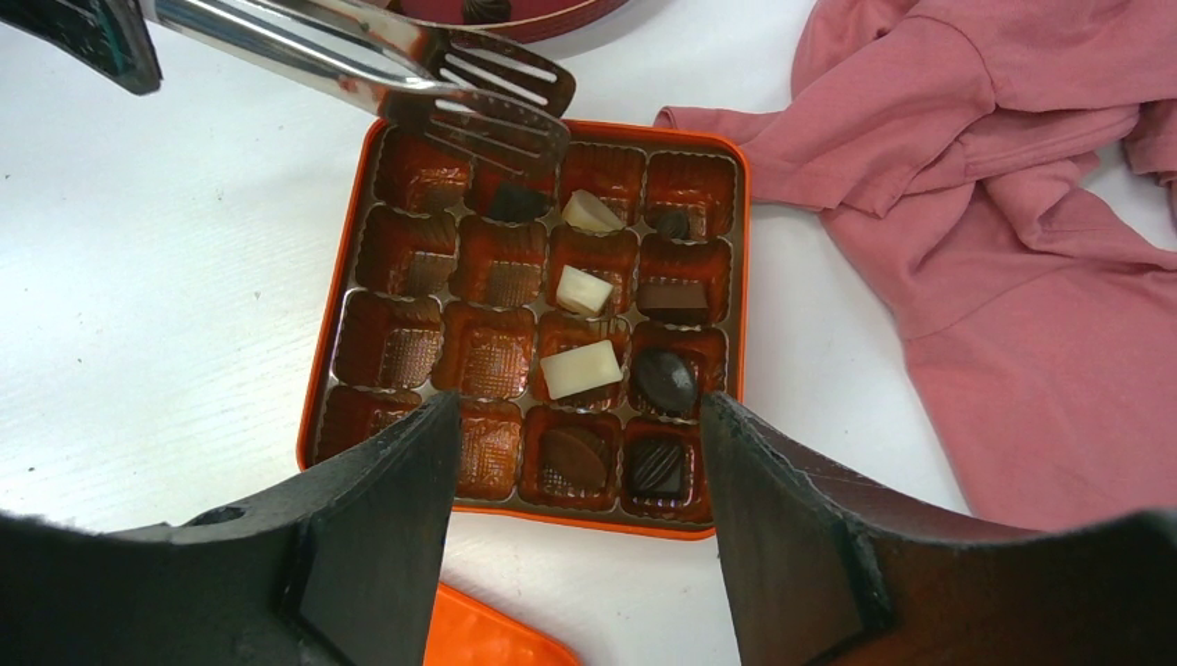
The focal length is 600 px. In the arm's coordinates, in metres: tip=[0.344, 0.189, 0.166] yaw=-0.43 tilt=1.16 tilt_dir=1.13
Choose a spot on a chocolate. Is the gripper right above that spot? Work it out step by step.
Chocolate: at (664, 375)
Where the gripper would land: (573, 448)
Gap right in the picture ≈ 0.043 m
Gap up in the picture ≈ 0.034 m
Picture right, in the arm's axes = (cos(yaw), sin(yaw)) = (cos(-0.43), sin(-0.43)) = (0.909, -0.417)
Picture up, in the arm's axes = (-sin(yaw), cos(yaw)) = (0.417, 0.909)
Move = gap right × picture right + gap up × picture up = 0.043 × (0.909, -0.417) + 0.034 × (0.417, 0.909) = (0.053, 0.013) m
New position = tip + move = (0.344, 0.189) + (0.053, 0.013) = (0.397, 0.202) m
Distance to move = √(0.053² + 0.013²) = 0.055 m
Lined up (within 0.02 m)? 0.055 ≥ 0.02, so no
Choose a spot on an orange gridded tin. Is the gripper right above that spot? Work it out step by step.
Orange gridded tin: at (447, 319)
Where the gripper would land: (573, 448)
Gap right in the picture ≈ -0.059 m
Gap up in the picture ≈ 0.059 m
Picture right, in the arm's axes = (cos(yaw), sin(yaw)) = (cos(-0.43), sin(-0.43)) = (0.909, -0.417)
Picture up, in the arm's axes = (-sin(yaw), cos(yaw)) = (0.417, 0.909)
Move = gap right × picture right + gap up × picture up = -0.059 × (0.909, -0.417) + 0.059 × (0.417, 0.909) = (-0.029, 0.078) m
New position = tip + move = (0.344, 0.189) + (-0.029, 0.078) = (0.315, 0.267) m
Distance to move = √((-0.029)² + 0.078²) = 0.083 m
Lined up (within 0.02 m)? 0.083 ≥ 0.02, so no
